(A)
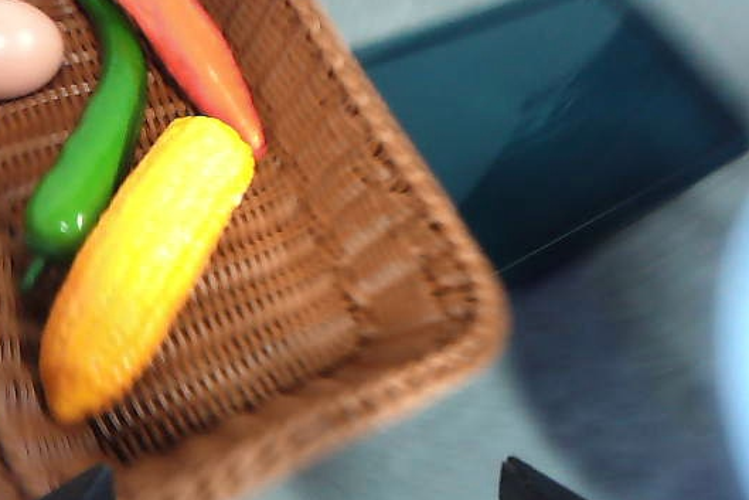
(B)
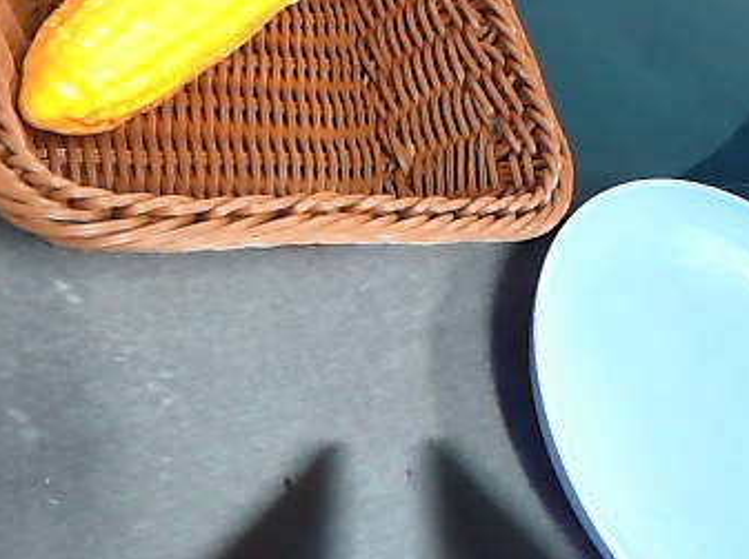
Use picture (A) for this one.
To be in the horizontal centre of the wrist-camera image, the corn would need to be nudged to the right.
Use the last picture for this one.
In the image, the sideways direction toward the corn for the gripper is left.
